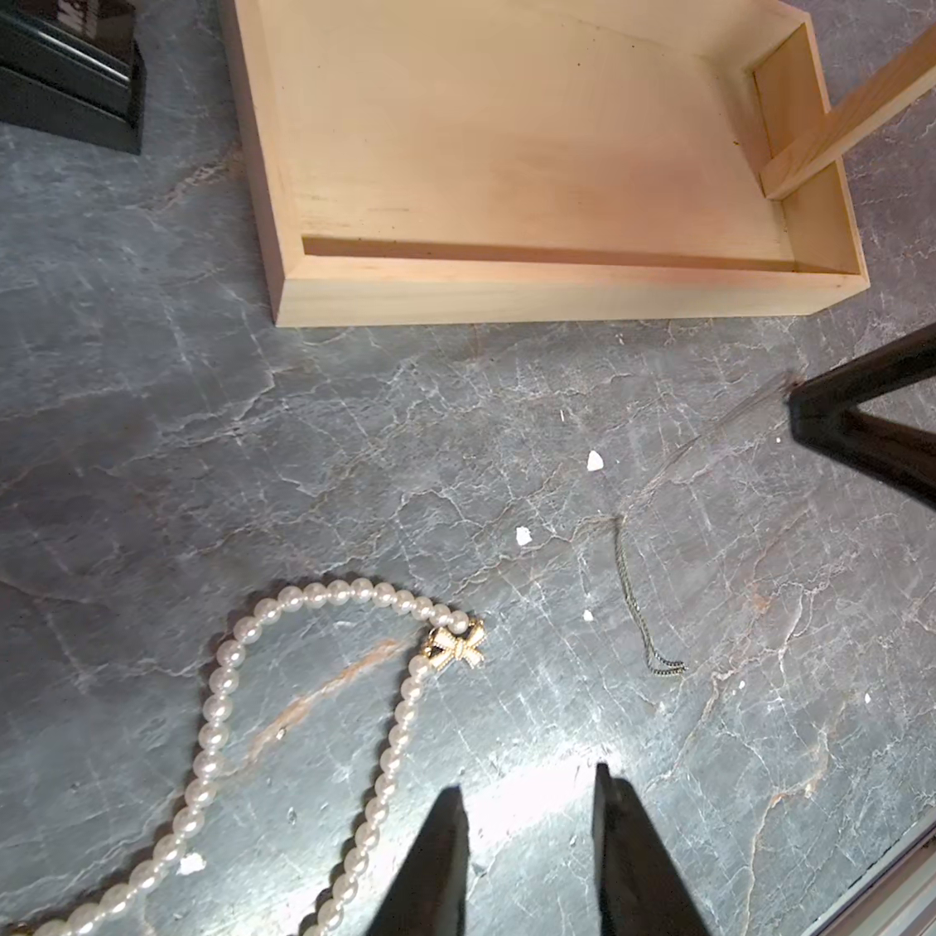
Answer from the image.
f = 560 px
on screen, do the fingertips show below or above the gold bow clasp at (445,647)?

Below.

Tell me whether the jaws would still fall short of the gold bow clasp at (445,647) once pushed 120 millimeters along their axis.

No.

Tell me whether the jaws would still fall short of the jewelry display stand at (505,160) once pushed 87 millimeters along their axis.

Yes.

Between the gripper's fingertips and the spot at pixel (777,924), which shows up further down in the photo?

The spot at pixel (777,924).

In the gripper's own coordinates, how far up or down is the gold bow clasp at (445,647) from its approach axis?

Down: 4.9 centimeters.

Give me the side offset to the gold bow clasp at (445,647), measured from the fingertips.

Left: 3.2 centimeters.

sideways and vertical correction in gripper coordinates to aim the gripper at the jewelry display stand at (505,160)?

Left: 1.3 centimeters, then up: 10.0 centimeters.

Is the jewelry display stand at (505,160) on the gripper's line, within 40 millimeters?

No.

